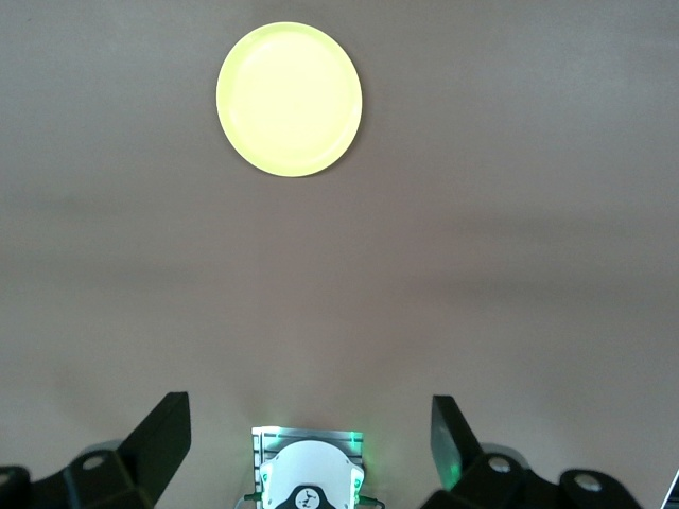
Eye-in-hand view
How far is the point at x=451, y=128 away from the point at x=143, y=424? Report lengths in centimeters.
About 51.9 centimeters.
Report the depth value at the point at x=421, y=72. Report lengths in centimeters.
Looks like 52.3 centimeters.
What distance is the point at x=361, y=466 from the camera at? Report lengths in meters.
Looks like 0.739 meters.
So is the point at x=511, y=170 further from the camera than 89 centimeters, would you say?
no
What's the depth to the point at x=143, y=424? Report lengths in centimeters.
It's roughly 12.3 centimeters from the lens.
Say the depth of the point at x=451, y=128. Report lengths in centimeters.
Its depth is about 54.5 centimeters.
